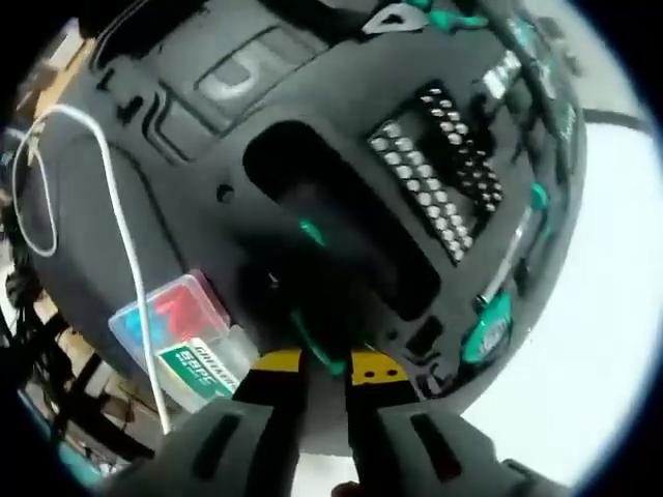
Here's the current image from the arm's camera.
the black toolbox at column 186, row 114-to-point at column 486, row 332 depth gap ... 2.6 inches
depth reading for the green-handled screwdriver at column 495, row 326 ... 5.0 inches
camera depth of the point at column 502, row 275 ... 4.7 inches
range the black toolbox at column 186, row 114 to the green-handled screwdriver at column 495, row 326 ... 9.1 inches
